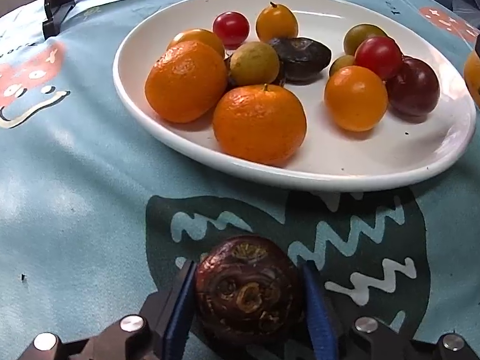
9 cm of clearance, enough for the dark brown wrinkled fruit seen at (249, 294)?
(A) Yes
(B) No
A
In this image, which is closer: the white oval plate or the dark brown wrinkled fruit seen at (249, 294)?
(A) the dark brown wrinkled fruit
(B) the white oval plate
A
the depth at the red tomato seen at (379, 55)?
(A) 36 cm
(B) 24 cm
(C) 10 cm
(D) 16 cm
D
